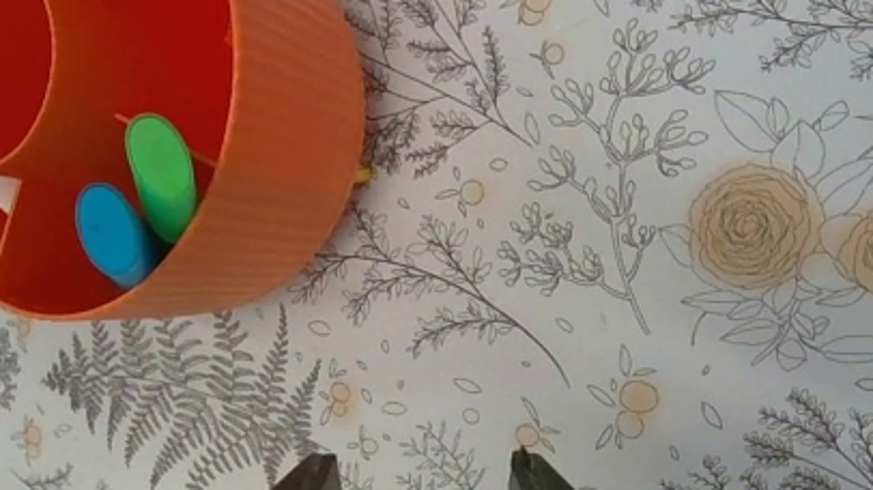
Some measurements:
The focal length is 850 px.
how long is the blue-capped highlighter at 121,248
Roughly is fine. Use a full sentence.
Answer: Measured along its longest side, the blue-capped highlighter at 121,248 is about 3 centimetres.
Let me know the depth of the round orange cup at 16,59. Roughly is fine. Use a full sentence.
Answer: In camera coordinates, the round orange cup at 16,59 has a depth of 27 centimetres.
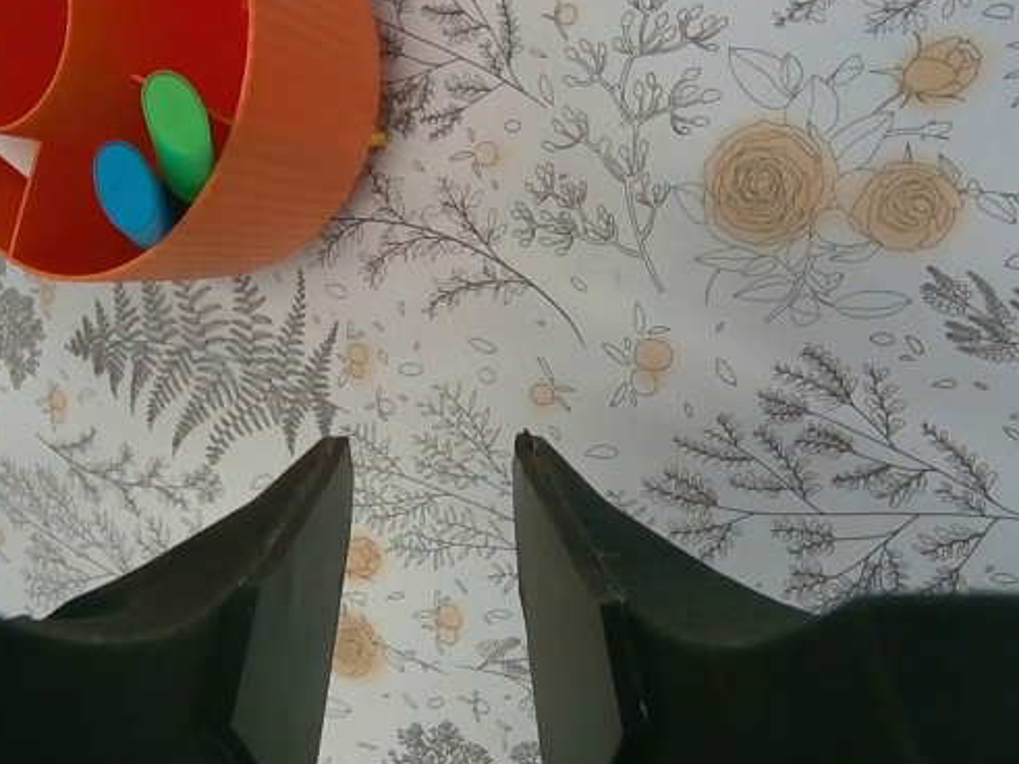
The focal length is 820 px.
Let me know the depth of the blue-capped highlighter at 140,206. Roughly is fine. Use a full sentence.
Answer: In camera coordinates, the blue-capped highlighter at 140,206 has a depth of 22 centimetres.
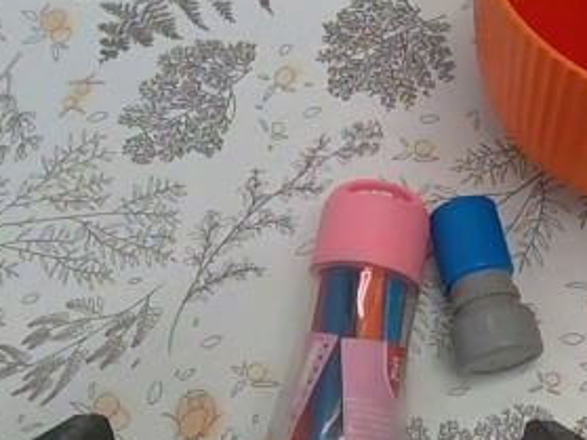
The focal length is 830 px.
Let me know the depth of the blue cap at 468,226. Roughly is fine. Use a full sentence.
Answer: In camera coordinates, the blue cap at 468,226 has a depth of 31 centimetres.
